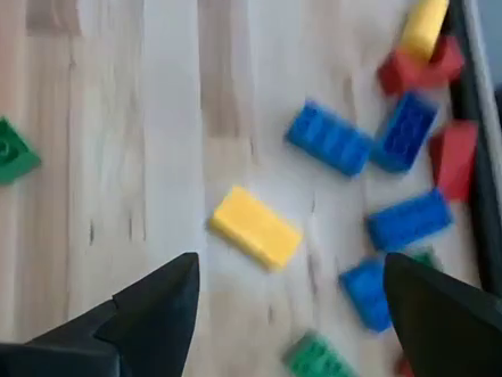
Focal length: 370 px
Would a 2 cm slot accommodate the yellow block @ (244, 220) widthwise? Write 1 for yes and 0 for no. 0
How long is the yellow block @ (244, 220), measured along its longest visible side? 6.1 cm
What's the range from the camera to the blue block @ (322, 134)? 28.5 cm
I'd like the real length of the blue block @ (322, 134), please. 6.4 cm
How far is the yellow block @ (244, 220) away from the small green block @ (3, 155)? 16.4 cm
